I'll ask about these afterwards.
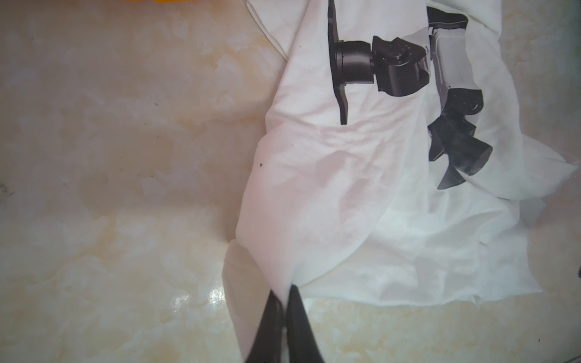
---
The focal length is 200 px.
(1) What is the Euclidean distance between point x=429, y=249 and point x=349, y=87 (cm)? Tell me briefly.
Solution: Just about 18.8 centimeters.
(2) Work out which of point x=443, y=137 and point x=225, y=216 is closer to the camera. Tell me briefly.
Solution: I'd say point x=225, y=216.
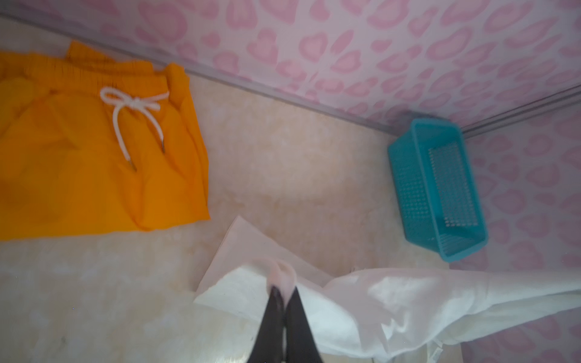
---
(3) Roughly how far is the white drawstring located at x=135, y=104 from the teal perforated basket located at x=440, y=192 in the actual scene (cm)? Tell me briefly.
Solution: My estimate is 85.8 centimeters.
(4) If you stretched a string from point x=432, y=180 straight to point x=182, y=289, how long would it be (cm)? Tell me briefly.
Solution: My estimate is 79.0 centimeters.
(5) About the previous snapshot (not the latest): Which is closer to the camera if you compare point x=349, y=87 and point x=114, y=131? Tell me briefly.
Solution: I'd say point x=114, y=131.
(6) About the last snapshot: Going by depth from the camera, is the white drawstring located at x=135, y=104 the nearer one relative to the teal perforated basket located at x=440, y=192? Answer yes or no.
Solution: Yes
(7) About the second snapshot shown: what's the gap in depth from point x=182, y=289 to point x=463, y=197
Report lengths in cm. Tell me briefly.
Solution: Point x=463, y=197 is 30.1 centimeters farther back.
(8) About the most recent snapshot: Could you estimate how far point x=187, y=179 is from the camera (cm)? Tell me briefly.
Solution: About 33.4 centimeters.
